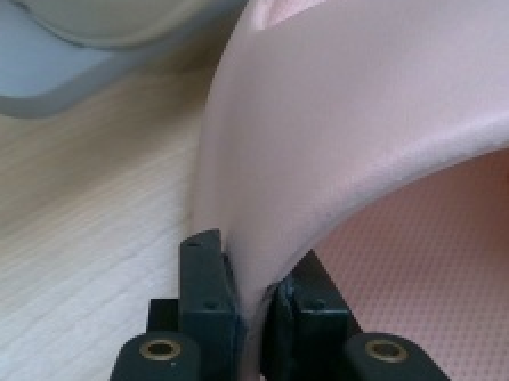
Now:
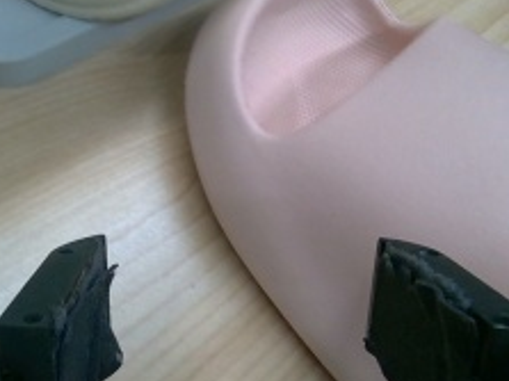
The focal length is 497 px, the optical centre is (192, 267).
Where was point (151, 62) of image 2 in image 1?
[174, 81]
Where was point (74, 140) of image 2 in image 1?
[94, 163]
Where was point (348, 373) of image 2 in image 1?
out of view
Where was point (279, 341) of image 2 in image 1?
hidden
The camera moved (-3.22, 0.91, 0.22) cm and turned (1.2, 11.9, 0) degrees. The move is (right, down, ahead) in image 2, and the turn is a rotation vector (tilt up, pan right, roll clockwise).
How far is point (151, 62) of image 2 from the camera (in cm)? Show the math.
Match in image 1: (174, 81)
Lens distortion: small
Corrected for the turn = (174, 81) rotated by (-1.2, -11.9, 0) degrees = (69, 87)
Shift in x = 69 - 151 = -82 px
Pixels from centre = 69 - 192 = -123 px
Depth = (focal length * move right - pixels from centre * move ahead) / shift = (497 * (-3.22) - (-123) * 0.22) / (-82) = (-1600.34 - (-27.06)) / (-82) = -1573.28 / (-82) = 19.2 cm
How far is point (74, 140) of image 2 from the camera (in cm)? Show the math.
Match in image 1: (94, 163)
Lens distortion: small
Corrected for the turn = (94, 163) rotated by (-1.2, -11.9, 0) degrees = (-19, 167)
Shift in x = -19 - 74 = -93 px
Pixels from centre = -19 - 192 = -211 px
Depth = (focal length * move right - pixels from centre * move ahead) / shift = (497 * (-3.22) - (-211) * 0.22) / (-93) = (-1600.34 - (-46.42)) / (-93) = -1553.92 / (-93) = 16.7 cm
